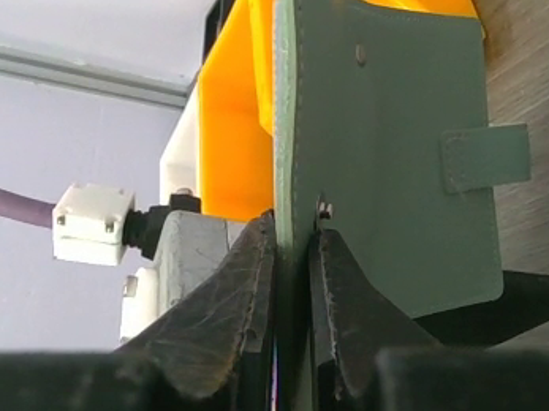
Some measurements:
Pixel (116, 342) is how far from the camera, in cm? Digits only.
90.0
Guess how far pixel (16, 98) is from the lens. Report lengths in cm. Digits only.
92.9
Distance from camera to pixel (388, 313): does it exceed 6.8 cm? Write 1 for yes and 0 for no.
1
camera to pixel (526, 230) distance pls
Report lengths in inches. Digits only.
11.8
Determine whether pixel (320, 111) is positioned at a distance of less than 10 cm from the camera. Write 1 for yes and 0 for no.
0
